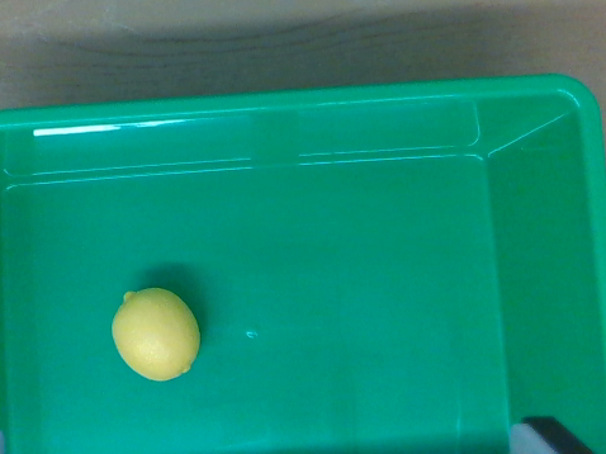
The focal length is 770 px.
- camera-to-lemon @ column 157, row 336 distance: 48.7 centimeters
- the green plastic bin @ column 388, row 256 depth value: 53.9 centimeters
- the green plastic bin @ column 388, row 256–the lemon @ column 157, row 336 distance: 16.8 centimeters
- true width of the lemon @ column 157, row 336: 5.8 centimeters
